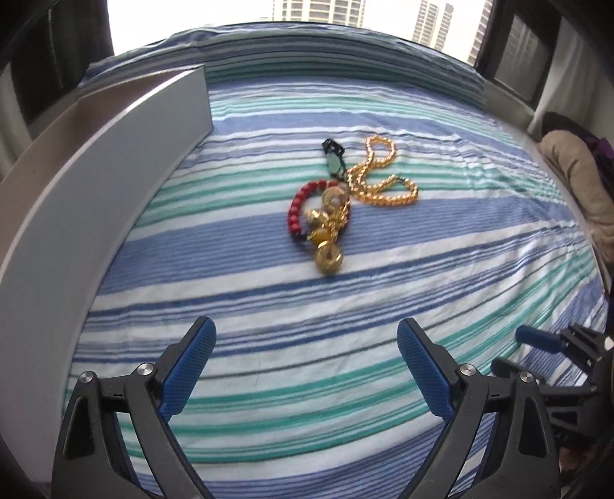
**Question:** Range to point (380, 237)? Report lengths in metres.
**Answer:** Approx. 0.197m.

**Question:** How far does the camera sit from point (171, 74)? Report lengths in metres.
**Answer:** Approx. 0.186m.

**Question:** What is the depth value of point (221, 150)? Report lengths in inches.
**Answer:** Approx. 9.7in.

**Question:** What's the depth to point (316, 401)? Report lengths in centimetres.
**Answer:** Approx. 12.7cm.

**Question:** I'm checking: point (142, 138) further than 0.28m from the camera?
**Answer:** No.

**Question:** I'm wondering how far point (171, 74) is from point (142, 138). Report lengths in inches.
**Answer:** Approx. 4.4in.

